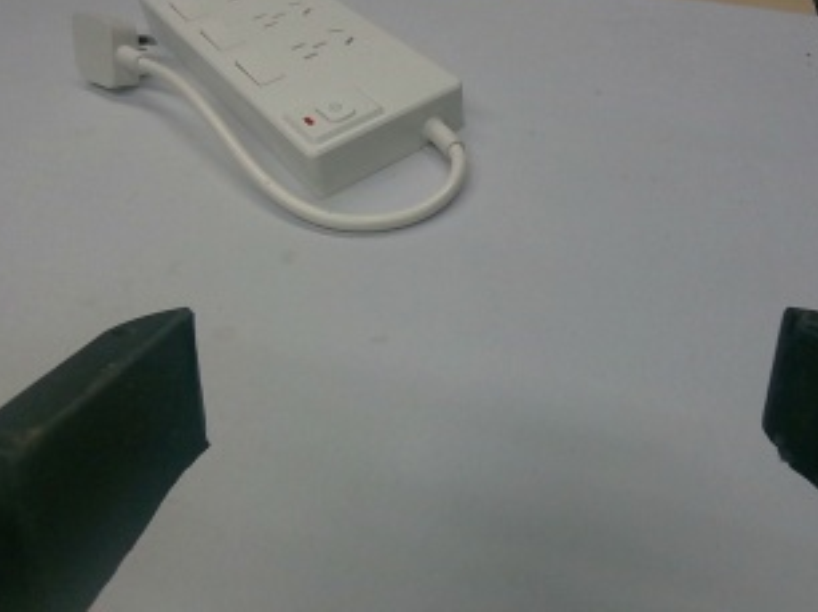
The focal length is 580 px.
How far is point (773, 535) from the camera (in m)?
0.168
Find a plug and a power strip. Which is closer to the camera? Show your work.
Plug: at (102, 33), depth ~ 30.9 cm
Power strip: at (322, 84), depth ~ 28.0 cm
Comparison: 28.0 < 30.9
Closer to the camera: power strip
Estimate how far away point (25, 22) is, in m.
0.388
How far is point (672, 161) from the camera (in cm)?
27.7
